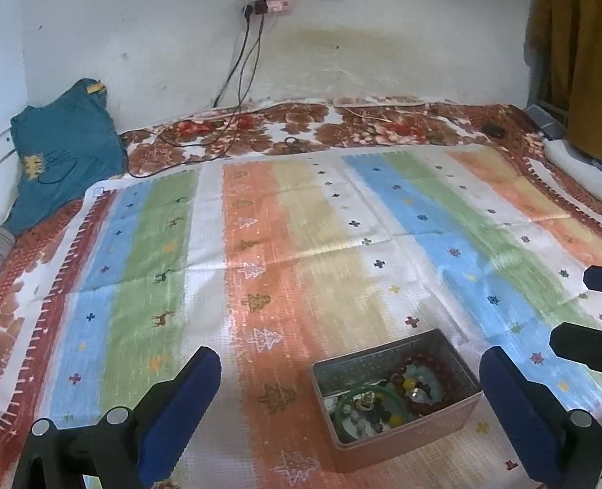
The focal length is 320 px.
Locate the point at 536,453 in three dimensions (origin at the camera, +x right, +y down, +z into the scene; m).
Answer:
(0.057, 0.053, 0.051)

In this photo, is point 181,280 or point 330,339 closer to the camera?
point 330,339

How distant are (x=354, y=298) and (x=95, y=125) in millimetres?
1020

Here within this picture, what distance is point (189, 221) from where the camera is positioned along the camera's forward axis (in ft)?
1.966

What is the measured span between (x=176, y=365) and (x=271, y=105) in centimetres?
94.3

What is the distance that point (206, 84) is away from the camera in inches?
38.90

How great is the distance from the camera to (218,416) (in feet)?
0.957

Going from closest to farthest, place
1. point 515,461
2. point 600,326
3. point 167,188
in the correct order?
point 515,461
point 600,326
point 167,188

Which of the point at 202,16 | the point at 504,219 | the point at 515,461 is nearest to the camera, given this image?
the point at 515,461

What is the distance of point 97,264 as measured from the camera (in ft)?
1.679

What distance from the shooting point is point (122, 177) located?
794 mm

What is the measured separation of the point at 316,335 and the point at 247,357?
9.0cm

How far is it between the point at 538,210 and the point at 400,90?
2.366 feet

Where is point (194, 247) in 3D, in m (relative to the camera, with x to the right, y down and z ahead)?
(-0.184, 0.003, 0.531)

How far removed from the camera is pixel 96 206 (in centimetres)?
69.4

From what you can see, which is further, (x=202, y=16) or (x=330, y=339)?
(x=202, y=16)

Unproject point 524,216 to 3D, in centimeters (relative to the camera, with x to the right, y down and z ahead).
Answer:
(50.1, -7.1, 59.9)

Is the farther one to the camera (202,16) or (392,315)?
(202,16)

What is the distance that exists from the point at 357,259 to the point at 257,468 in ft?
1.102

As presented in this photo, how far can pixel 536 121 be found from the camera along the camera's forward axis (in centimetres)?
101.1

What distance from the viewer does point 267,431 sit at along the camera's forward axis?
0.279 m

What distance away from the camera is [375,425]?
279 mm

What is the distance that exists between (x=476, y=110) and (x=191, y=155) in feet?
3.504
